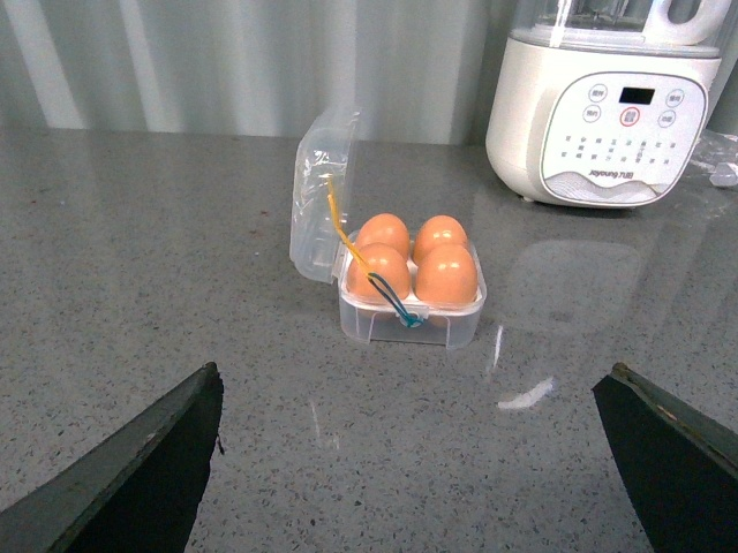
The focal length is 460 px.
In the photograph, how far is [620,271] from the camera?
1.351 feet

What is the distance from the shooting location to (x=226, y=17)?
639mm

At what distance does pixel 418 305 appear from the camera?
289mm

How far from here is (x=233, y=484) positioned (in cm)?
22.0

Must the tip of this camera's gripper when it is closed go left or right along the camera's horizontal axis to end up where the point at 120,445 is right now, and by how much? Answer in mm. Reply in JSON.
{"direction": "left", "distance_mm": 49}

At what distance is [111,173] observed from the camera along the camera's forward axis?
564 millimetres

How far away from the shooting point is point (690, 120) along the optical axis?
1.439 ft

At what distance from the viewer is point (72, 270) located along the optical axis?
0.374 m

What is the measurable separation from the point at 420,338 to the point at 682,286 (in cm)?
25.3

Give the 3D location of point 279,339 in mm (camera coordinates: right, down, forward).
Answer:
(-60, 38, 310)

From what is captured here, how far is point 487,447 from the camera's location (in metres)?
0.244

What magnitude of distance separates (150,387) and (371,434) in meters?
0.134

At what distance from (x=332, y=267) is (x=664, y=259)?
33.5 cm

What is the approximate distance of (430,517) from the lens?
21.0cm

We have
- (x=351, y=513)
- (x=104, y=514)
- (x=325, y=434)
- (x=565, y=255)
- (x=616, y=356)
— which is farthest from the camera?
(x=565, y=255)

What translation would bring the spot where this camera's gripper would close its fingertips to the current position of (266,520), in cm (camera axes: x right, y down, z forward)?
(-5.5, 8.6, 10.5)

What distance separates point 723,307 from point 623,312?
0.090 m

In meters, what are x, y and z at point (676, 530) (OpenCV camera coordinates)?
(0.054, 0.043, 0.080)

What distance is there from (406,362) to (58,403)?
204 millimetres

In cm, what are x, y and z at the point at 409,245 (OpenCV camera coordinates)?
(3.0, -2.8, 34.0)

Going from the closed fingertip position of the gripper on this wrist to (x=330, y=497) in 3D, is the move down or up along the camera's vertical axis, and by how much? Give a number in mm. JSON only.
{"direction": "down", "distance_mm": 80}

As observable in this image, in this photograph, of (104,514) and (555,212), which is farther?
(555,212)

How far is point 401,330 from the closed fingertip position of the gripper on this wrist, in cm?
20.1

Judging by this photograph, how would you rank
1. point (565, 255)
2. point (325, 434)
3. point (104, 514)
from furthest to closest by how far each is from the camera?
1. point (565, 255)
2. point (325, 434)
3. point (104, 514)

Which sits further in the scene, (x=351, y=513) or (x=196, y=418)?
(x=351, y=513)

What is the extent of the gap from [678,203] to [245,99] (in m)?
0.611

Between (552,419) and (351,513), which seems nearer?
(351,513)
